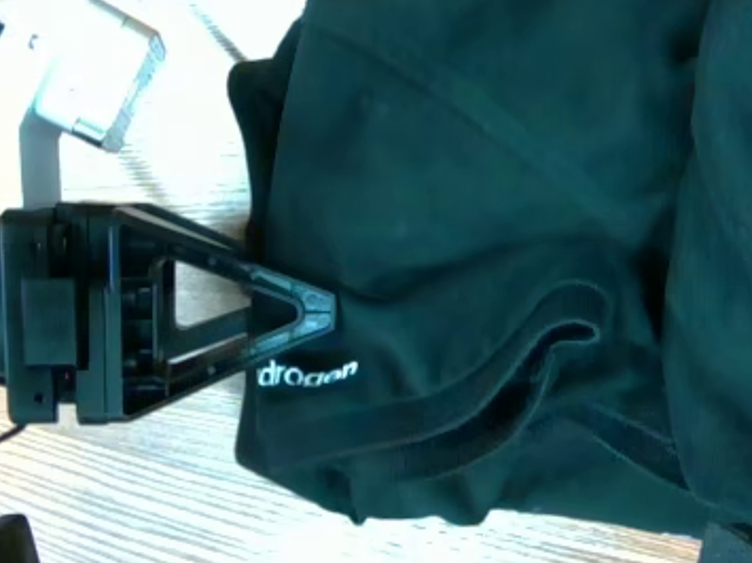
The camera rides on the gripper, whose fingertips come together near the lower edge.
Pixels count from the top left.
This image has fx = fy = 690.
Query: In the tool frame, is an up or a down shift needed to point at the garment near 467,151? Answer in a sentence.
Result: Shift up.
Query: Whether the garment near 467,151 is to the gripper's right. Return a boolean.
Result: True
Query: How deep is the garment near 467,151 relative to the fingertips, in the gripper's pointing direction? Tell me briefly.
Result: 6.0 inches more.
